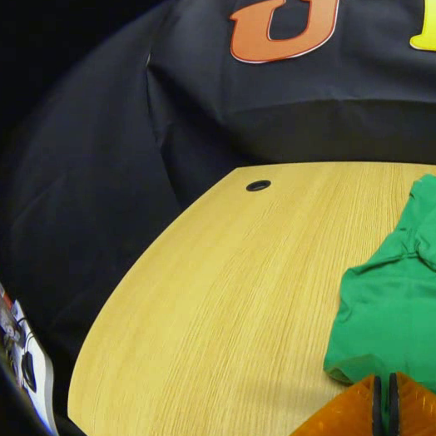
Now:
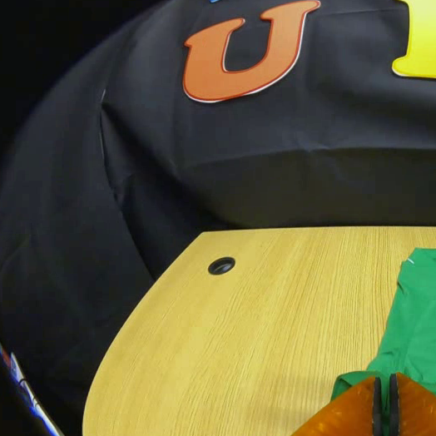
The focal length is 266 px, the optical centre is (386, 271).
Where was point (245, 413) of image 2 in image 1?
[278, 274]
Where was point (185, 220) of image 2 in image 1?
[221, 158]
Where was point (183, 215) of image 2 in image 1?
[220, 153]
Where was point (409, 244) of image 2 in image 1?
[420, 173]
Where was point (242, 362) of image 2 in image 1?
[279, 241]
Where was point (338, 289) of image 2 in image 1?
[361, 198]
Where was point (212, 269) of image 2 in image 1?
[249, 188]
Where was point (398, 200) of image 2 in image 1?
[411, 143]
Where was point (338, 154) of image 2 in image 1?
[364, 104]
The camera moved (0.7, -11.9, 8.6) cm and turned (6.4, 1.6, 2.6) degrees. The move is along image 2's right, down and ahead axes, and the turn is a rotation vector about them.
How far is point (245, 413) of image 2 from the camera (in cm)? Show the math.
Match in image 1: (278, 274)
Lens distortion: too large to triangulate
Depth by eye ≈ 20.3 cm
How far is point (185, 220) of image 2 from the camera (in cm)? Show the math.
Match in image 1: (221, 158)
Lens distortion: too large to triangulate
Depth by eye ≈ 49.1 cm
